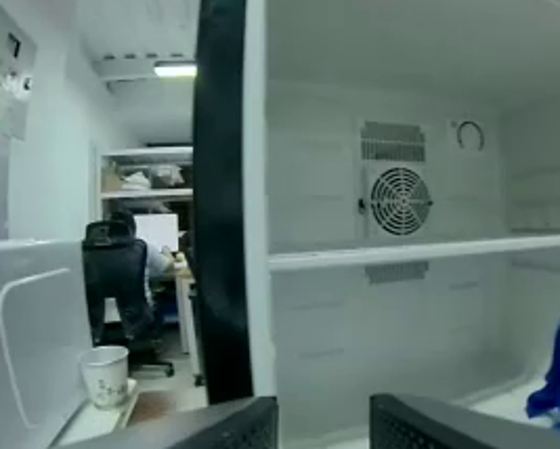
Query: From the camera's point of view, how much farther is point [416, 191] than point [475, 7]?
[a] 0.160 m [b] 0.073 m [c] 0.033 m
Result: [a]
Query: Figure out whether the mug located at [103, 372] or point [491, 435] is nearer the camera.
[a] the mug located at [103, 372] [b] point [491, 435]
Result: [b]
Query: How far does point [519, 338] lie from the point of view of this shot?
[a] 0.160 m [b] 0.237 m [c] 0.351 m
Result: [c]
